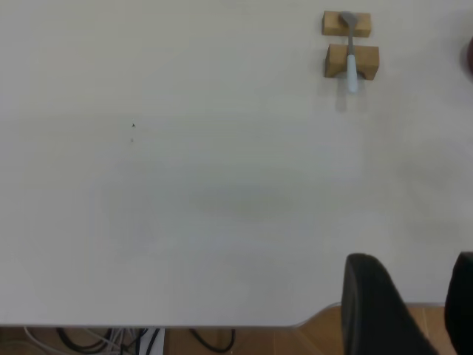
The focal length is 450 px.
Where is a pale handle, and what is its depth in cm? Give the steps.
Location: (352, 77)
Edge pixels: (352, 54), (352, 92)
Apparent size = 92 - 54 = 38 px
True size: about 4.7 cm
Depth = focal length * true size / apparent size = 450 * 4.7 / 38 = 55.7 cm
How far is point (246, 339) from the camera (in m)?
1.208
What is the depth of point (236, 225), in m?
0.492
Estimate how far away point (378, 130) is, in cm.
54.3
